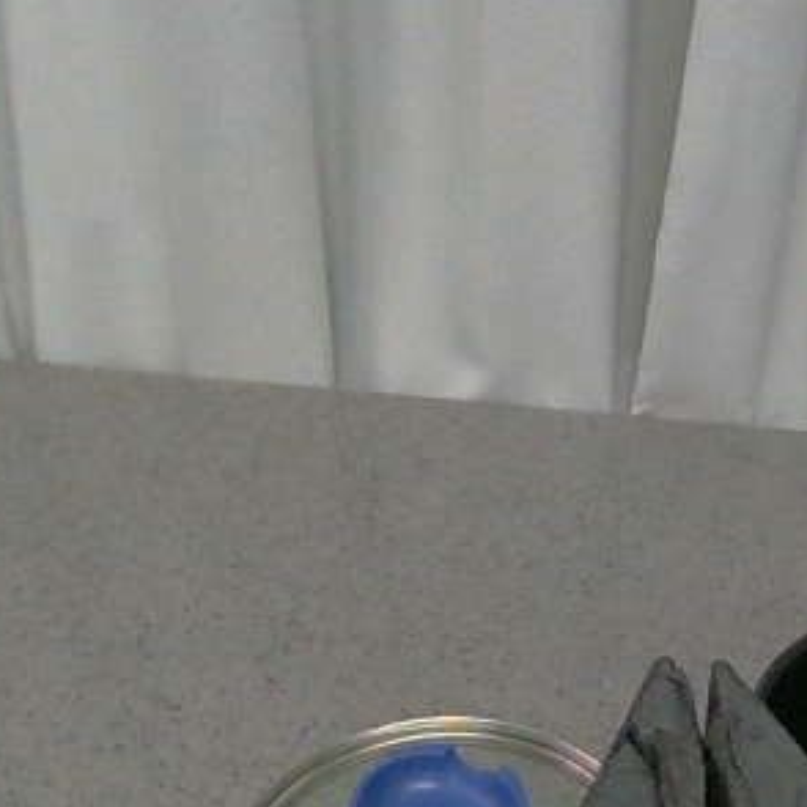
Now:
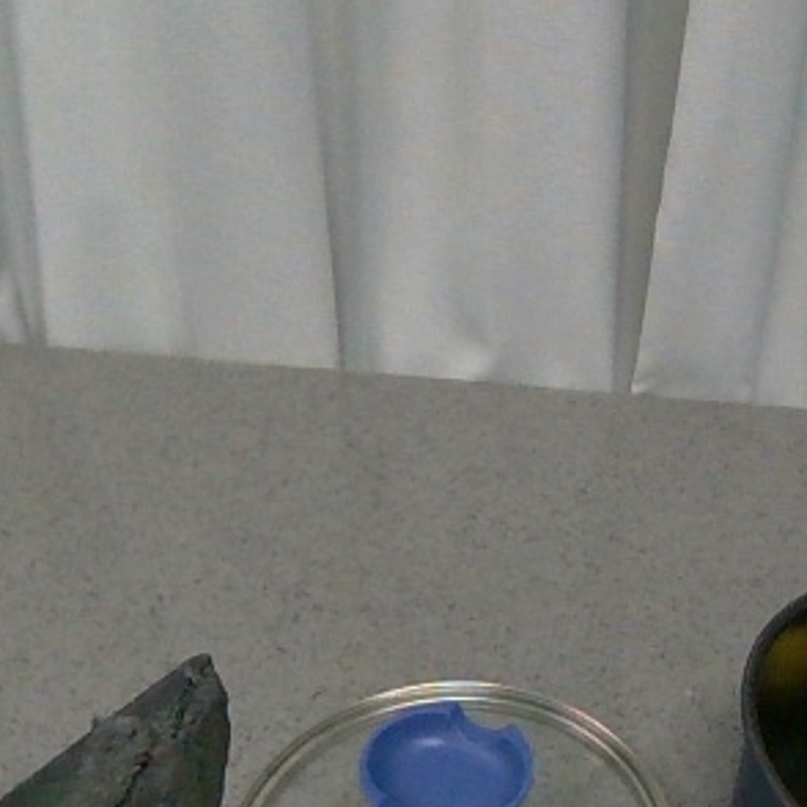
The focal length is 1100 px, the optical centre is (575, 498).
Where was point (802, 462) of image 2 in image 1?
[804, 486]
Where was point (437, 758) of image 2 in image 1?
[430, 803]
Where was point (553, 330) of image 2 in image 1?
[551, 350]
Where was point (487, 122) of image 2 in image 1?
[485, 139]
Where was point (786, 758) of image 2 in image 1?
hidden
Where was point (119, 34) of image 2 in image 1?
[111, 47]
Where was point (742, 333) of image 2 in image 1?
[743, 354]
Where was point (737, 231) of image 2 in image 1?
[739, 252]
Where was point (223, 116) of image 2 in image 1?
[217, 131]
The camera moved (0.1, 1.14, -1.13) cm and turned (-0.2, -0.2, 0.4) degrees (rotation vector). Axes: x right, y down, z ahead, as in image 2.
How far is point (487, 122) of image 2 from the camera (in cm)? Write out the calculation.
Match in image 1: (485, 139)
Lens distortion: small
Corrected for the turn = (485, 139) rotated by (0.2, 0.2, -0.4) degrees = (486, 135)
Shift in y = 135 - 122 = 13 px
Pixels from centre = 135 - 498 = -363 px
Depth = (focal length * move down - pixels from centre * move ahead) / shift = (1100 * 1.14 - (-363) * (-1.13)) / 13 = (1254 - 410.19) / 13 = 843.81 / 13 = 64.9 cm
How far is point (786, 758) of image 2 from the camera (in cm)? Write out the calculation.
Match in image 1: hidden, so can't triangulate
Depth: about 43.7 cm
